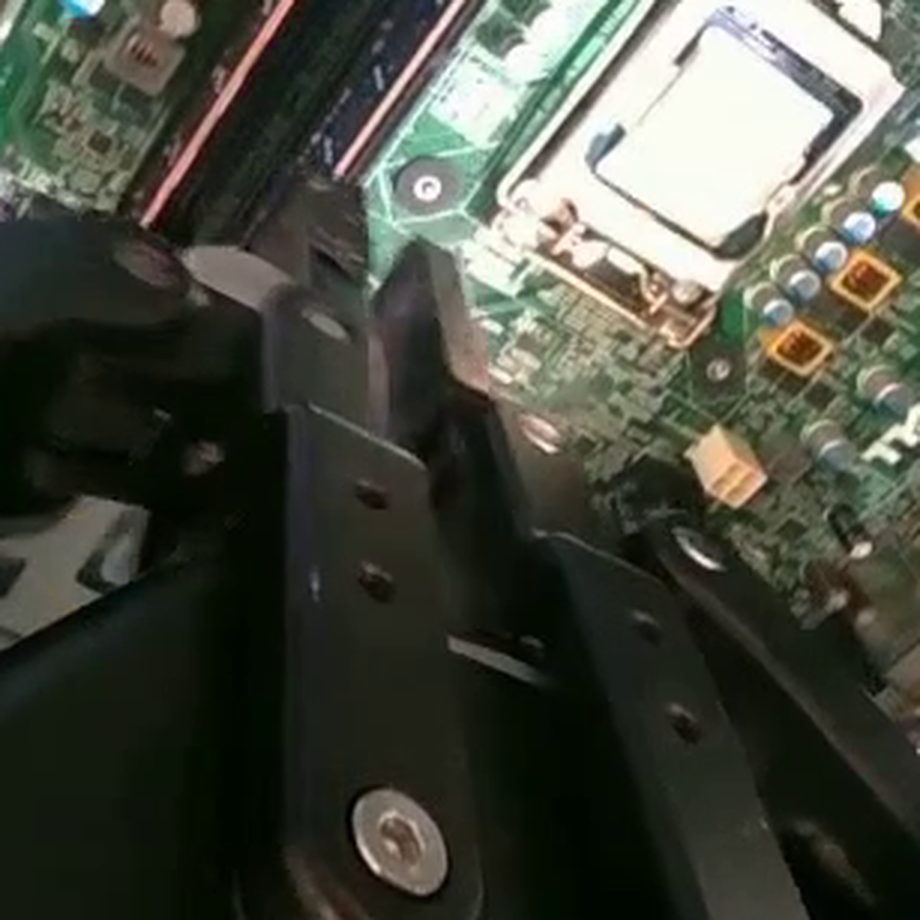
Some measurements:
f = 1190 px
How wide does the hand have to open to take the square silver processor near [735, 94]?
Answer:
About 2.6 inches.
Tell me the distance from the viewpoint to the square silver processor near [735, 94].
Answer:
About 8.4 inches.
